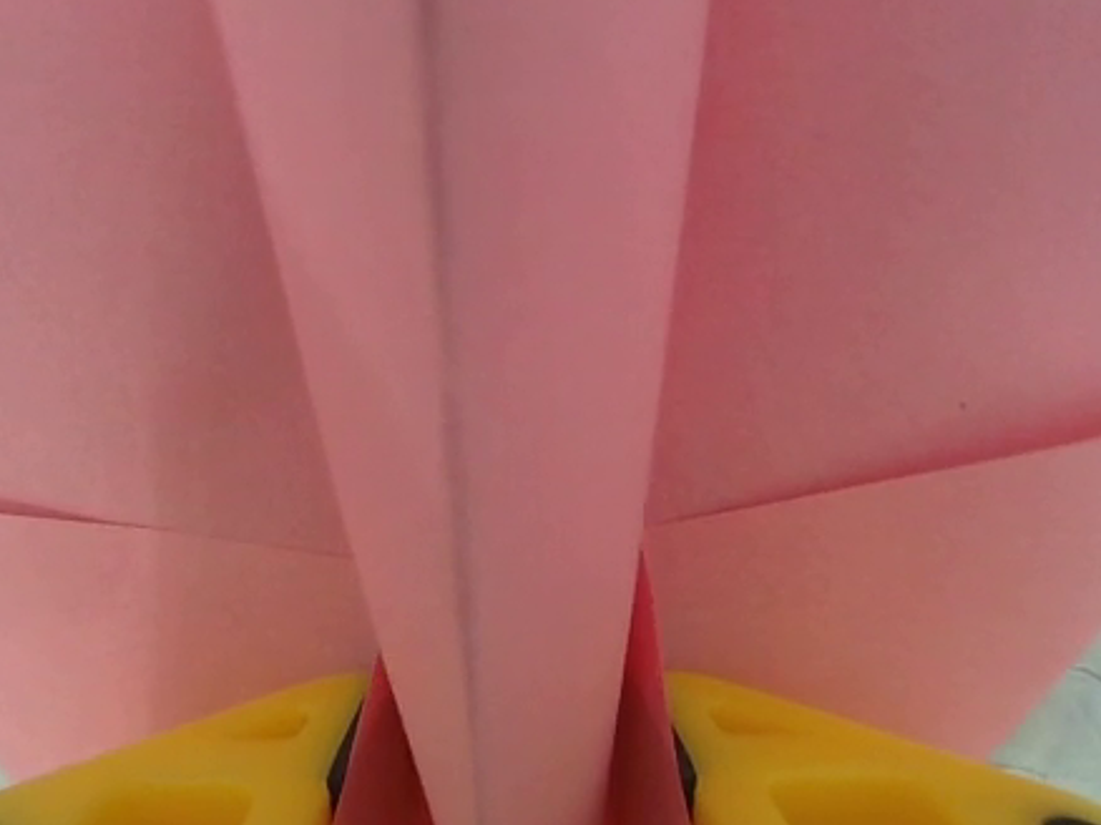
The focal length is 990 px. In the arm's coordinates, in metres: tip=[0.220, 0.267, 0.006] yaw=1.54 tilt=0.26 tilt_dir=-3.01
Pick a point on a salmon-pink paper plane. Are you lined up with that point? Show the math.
Salmon-pink paper plane: at (453, 242)
Going straight down, the gripper lands at: (506, 718)
Offset right in the picture ≈ -0.002 m
Offset up in the picture ≈ 0.047 m
Picture right, in the arm's axes = (cos(yaw), sin(yaw)) = (cos(1.54), sin(1.54)) = (0.031, 1.000)
Picture up, in the arm's axes = (-sin(yaw), cos(yaw)) = (-1.000, 0.031)
Move = offset right × picture right + offset up × picture up = -0.002 × (0.031, 1.000) + 0.047 × (-1.000, 0.031) = (-0.047, -0.001) m
Goal = tip + move = (0.220, 0.267) + (-0.047, -0.001) = (0.173, 0.266) m
Distance to move = √((-0.047)² + (-0.001)²) = 0.047 m
Lined up (within 0.02 m)? 0.047 ≥ 0.02, so no
